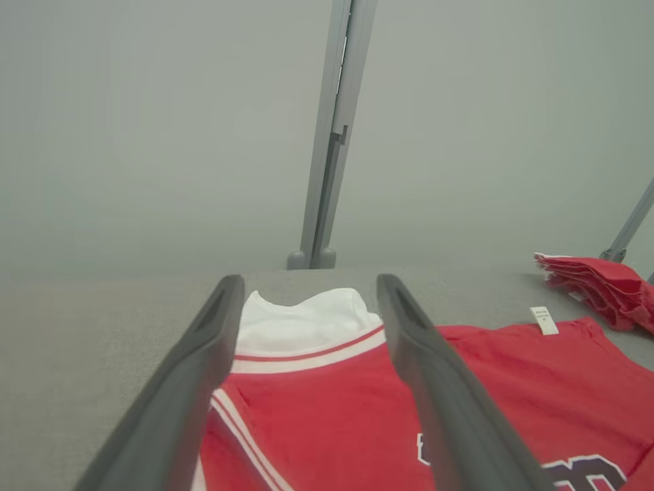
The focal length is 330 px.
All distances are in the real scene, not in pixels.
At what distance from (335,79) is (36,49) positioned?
1.395 ft

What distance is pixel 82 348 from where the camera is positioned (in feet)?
0.798

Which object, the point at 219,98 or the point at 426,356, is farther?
the point at 219,98

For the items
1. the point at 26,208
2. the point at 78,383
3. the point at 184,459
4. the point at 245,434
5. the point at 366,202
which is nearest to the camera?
the point at 184,459

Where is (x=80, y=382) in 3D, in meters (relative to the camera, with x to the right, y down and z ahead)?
(-0.168, 0.094, 0.215)

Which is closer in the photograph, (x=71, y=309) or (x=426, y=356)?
(x=426, y=356)

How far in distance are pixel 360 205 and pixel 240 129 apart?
0.282m

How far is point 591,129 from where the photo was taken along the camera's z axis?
0.783 m

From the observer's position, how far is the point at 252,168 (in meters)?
0.590

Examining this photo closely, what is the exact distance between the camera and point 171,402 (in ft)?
0.206

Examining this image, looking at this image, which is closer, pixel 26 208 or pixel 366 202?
pixel 26 208

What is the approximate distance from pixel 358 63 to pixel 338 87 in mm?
50

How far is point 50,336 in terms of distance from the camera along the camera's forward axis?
248 millimetres

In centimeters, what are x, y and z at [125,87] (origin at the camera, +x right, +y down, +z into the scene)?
(-28.8, -22.6, 47.2)

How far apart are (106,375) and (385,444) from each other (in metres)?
0.196

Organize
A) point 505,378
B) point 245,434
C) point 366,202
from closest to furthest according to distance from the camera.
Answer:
point 245,434 → point 505,378 → point 366,202

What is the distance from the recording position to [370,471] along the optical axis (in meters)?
0.190

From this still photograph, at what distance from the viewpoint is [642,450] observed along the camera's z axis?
239mm

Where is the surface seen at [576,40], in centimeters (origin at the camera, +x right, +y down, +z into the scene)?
(49.5, -40.7, 67.3)

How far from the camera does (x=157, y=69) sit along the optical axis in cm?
47.7

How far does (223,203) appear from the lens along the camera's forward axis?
1.963ft

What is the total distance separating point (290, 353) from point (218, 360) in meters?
0.178

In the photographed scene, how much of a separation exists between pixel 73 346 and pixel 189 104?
1.306ft
